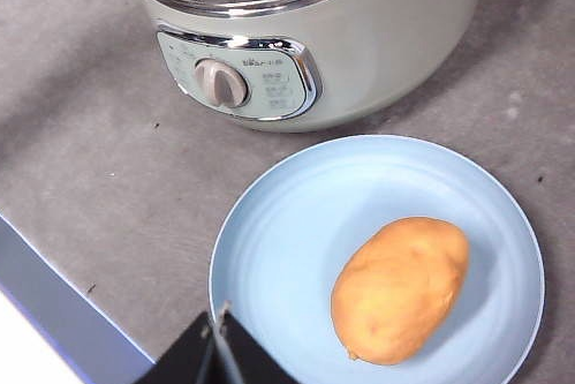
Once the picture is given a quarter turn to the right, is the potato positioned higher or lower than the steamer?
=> lower
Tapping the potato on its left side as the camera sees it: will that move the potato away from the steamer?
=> yes
